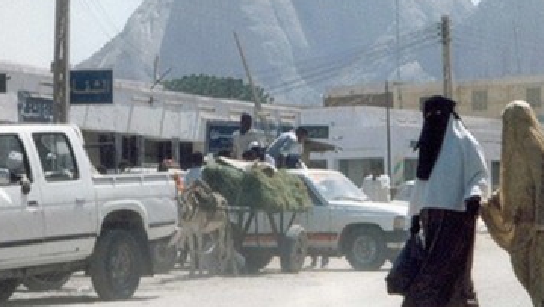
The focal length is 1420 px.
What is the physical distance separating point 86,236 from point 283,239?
6150 mm

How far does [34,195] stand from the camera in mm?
14790

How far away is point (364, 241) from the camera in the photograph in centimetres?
2248

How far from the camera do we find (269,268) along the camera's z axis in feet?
76.1

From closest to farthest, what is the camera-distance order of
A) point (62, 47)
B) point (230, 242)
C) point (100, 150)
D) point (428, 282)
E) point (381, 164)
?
point (428, 282) < point (230, 242) < point (62, 47) < point (100, 150) < point (381, 164)

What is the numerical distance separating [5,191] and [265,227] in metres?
7.36

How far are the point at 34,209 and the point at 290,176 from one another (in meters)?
7.65

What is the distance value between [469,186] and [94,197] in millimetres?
6240

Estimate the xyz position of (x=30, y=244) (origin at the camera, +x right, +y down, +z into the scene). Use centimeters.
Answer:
(-244, 92, 1463)

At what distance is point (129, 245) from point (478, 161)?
6567mm

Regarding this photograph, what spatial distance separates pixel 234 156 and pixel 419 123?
40.7 m

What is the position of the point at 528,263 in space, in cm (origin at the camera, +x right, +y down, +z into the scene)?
(182, 79, 1001)

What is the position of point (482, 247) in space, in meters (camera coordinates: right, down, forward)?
(5.41, 2.41, 36.22)

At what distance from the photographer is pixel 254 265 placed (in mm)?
21767

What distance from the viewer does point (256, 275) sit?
20.5 m

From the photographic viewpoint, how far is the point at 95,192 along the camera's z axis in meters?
15.6

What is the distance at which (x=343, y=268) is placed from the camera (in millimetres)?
23523

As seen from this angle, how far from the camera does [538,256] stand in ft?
32.7

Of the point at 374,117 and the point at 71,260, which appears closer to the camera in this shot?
the point at 71,260

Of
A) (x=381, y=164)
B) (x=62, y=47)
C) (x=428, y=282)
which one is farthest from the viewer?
(x=381, y=164)

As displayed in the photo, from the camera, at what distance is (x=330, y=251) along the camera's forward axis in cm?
2273

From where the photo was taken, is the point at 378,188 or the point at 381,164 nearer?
the point at 378,188
